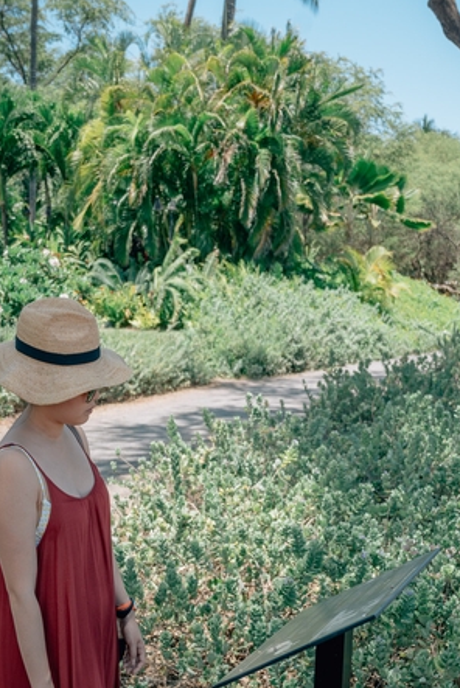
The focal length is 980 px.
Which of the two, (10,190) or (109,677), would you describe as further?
(10,190)

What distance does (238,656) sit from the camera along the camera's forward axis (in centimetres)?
362

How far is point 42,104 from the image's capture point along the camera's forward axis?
68.6 feet

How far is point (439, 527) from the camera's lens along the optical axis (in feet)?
14.4

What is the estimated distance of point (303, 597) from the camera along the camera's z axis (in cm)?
370

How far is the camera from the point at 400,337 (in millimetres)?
17354

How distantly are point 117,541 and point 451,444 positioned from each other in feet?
6.73

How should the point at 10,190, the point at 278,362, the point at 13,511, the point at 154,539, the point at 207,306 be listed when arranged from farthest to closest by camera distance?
the point at 10,190
the point at 207,306
the point at 278,362
the point at 154,539
the point at 13,511

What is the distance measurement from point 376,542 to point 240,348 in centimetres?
926

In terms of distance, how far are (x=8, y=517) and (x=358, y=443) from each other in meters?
4.19

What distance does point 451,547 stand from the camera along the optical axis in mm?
4227

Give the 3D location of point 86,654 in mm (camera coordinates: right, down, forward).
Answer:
(-338, 726, 2251)

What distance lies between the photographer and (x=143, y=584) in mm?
4176

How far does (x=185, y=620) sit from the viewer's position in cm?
375

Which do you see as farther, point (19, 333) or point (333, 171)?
point (333, 171)

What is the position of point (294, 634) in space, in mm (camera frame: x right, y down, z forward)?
(144, 651, 2149)

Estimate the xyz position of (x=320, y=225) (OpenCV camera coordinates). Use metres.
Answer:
(1.97, -2.53, 21.56)

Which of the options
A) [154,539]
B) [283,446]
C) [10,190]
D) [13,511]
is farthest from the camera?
[10,190]

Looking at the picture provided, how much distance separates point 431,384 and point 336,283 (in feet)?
40.2

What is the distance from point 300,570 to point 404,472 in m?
1.77

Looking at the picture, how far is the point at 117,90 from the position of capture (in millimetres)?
19422

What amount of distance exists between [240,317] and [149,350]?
3.14 metres
